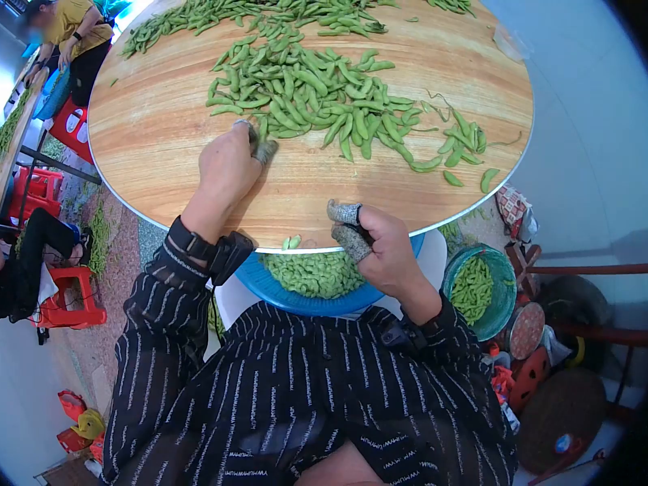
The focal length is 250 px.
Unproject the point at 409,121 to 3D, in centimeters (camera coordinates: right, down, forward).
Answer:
(12.4, -17.0, 30.8)

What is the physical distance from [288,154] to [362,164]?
0.321ft

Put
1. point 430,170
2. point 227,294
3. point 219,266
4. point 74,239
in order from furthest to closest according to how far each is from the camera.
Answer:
point 74,239 > point 227,294 > point 430,170 > point 219,266

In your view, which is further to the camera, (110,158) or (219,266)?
(110,158)

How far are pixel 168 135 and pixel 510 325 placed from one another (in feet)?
4.007

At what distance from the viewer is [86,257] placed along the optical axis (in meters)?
0.990

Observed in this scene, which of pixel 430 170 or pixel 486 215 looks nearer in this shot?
pixel 430 170

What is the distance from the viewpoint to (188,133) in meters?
0.316

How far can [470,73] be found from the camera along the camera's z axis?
326mm

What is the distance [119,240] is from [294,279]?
1.259 meters

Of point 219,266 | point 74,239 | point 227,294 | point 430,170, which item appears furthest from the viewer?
point 74,239

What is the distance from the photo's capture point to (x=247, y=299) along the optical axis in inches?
19.43

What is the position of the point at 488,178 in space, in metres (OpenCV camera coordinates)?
(0.246, -0.091, 0.300)

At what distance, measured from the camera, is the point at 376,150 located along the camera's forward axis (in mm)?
312

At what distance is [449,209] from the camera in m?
0.307

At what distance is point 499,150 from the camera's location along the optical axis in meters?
0.310

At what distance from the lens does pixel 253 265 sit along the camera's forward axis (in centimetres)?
48.9

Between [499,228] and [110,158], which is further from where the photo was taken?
[499,228]

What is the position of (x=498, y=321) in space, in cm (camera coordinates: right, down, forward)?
(62.2, 28.1, 68.4)

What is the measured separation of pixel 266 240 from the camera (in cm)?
30.3

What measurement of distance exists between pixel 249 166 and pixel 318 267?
0.902 ft

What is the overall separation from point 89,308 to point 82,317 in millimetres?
109

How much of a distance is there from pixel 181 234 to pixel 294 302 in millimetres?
262
